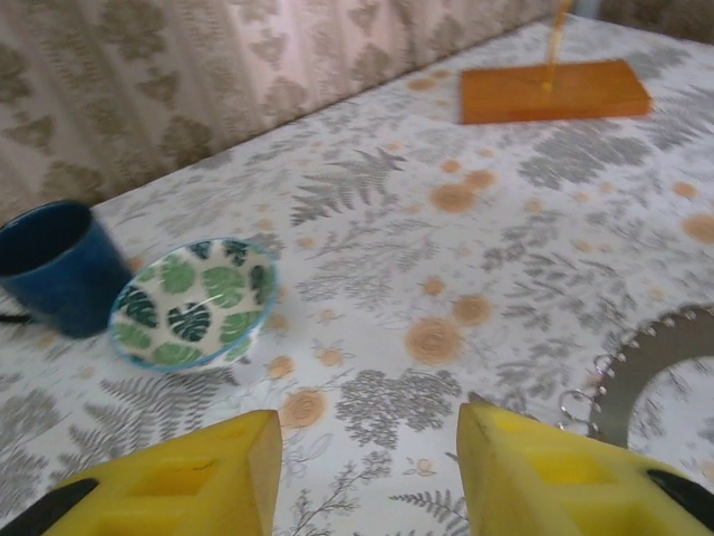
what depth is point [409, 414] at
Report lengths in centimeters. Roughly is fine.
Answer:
29 cm.
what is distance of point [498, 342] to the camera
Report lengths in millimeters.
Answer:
318 mm.
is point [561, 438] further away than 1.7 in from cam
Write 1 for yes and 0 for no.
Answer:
1
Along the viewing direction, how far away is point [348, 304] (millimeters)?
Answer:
362 mm.
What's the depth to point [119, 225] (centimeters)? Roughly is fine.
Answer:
48 cm.
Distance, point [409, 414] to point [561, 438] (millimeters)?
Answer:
227 mm.
